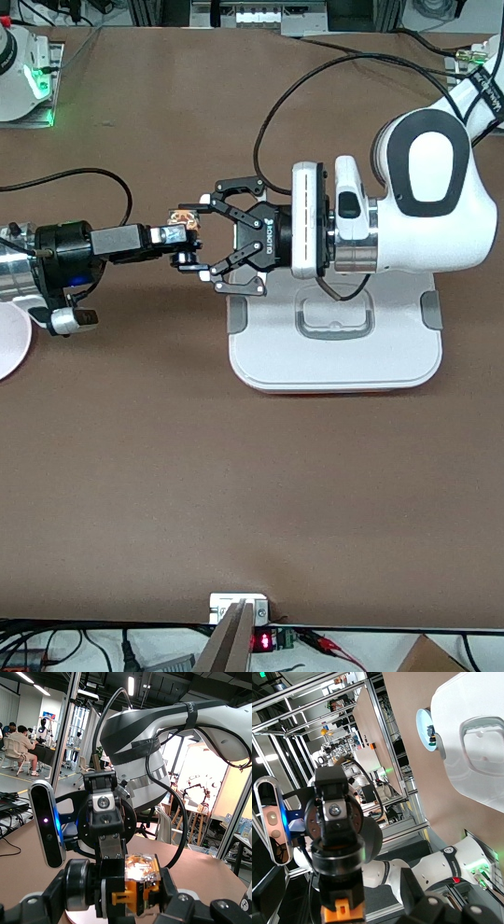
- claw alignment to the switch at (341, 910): Left: 4 millimetres, down: 37 millimetres
